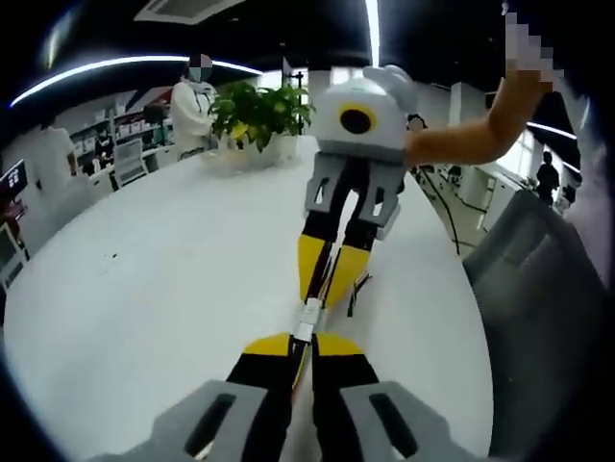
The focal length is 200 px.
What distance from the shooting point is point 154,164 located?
7.586ft

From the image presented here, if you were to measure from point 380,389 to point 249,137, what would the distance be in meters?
0.662

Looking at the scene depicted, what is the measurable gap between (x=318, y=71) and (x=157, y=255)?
629.0cm

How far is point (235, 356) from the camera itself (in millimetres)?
158

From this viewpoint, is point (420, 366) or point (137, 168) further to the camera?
point (137, 168)

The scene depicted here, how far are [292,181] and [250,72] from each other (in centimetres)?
650.3

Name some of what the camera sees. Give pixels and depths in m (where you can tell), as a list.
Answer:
- plant (259, 111): 0.542 m
- loose cable (356, 294)
- white counter (144, 289): 0.209 m

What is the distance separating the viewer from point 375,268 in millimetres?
267

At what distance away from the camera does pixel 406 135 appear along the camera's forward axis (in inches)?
5.33

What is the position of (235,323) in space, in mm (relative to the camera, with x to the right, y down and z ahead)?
(-72, 88, 189)

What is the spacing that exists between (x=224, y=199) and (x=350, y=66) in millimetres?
6101

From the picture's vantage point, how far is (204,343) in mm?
164

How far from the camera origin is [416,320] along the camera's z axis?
0.191 metres

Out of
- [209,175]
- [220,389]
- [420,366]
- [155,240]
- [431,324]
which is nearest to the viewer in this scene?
[220,389]

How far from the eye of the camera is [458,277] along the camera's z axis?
24.5cm

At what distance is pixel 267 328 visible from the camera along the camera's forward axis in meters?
0.187

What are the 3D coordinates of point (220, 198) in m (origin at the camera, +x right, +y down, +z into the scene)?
(-0.206, -0.097, 0.456)

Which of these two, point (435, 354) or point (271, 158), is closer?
point (435, 354)
